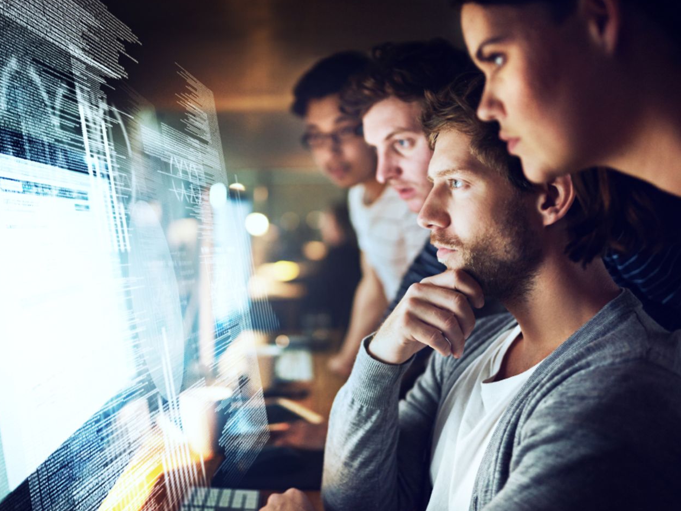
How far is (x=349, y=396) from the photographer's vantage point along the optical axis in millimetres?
922

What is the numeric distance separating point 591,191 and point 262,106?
67 centimetres

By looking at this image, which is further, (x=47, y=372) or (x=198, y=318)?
(x=198, y=318)

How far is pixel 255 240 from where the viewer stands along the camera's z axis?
110 centimetres

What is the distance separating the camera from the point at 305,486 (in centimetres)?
104

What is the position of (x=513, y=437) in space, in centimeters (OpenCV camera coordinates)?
(26, 27, 74)

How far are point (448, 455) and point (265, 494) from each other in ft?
1.31

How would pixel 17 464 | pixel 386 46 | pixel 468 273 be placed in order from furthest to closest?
1. pixel 386 46
2. pixel 468 273
3. pixel 17 464

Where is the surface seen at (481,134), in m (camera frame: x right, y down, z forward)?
(0.23, -0.20, 0.80)

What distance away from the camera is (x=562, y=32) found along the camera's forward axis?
2.35 ft

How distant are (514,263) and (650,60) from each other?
35cm

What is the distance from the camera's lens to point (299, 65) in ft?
3.49

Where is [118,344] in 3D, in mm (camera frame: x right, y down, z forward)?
(-363, 145, 783)

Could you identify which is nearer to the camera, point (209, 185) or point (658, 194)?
point (658, 194)

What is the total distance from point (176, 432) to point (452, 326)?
54 cm

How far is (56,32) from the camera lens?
737 mm

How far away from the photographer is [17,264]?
67cm

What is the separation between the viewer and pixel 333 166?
1113 mm

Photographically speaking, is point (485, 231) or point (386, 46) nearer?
point (485, 231)

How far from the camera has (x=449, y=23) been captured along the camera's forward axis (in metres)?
0.91

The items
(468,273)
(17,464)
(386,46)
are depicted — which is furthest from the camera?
(386,46)

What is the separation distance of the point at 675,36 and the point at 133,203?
879 mm

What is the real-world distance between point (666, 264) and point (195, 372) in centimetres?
89
